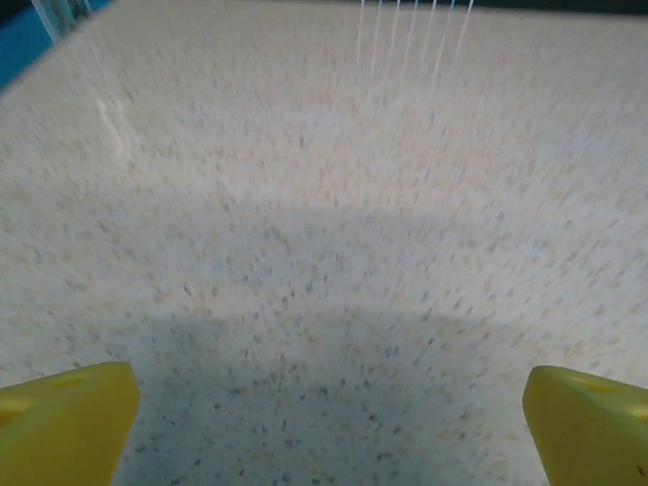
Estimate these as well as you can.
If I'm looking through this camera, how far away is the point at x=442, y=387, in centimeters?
15 cm from the camera.
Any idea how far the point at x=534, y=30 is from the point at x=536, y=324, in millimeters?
Best guess: 328 mm.
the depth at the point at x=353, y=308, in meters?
Around 0.18 m.
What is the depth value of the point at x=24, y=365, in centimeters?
It's about 16 cm away.
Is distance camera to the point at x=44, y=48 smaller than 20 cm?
no
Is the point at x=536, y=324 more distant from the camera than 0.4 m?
no
